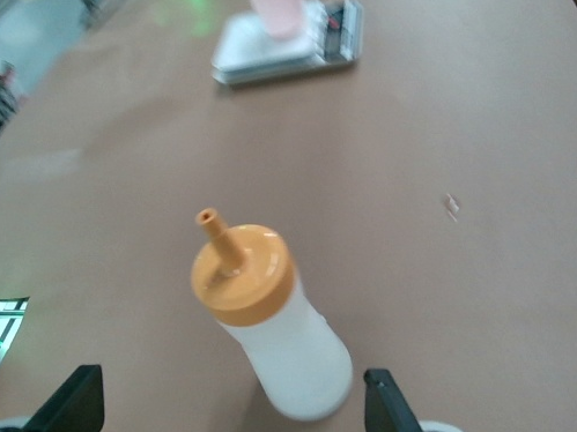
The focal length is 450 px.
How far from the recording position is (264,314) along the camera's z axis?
223 mm

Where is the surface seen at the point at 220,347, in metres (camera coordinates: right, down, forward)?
(-0.059, 0.114, 0.385)

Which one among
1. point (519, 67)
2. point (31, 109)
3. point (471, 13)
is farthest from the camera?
point (31, 109)

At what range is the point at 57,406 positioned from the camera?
0.12 meters

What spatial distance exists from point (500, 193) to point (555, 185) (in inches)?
1.76

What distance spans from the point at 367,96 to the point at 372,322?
0.960 feet

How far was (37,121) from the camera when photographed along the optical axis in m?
0.74

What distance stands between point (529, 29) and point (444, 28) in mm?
98

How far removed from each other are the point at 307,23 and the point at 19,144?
501 millimetres

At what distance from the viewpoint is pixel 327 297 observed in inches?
15.23

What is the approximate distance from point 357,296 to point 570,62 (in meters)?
0.35

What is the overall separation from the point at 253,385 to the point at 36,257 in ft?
1.10

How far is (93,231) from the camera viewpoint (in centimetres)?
52.5

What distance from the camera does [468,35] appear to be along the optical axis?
0.56 meters

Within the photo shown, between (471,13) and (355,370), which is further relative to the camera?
(471,13)

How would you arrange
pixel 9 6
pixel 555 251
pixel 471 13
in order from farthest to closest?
1. pixel 9 6
2. pixel 471 13
3. pixel 555 251

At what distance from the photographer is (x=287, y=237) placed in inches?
17.34

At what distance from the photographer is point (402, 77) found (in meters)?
0.55

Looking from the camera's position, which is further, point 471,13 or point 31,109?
point 31,109

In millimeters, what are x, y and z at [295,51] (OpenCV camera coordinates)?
(9, -214, 581)

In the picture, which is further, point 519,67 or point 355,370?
point 519,67

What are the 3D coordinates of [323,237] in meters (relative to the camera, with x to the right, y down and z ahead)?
(0.033, 0.020, 0.428)

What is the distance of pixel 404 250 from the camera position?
39.6cm
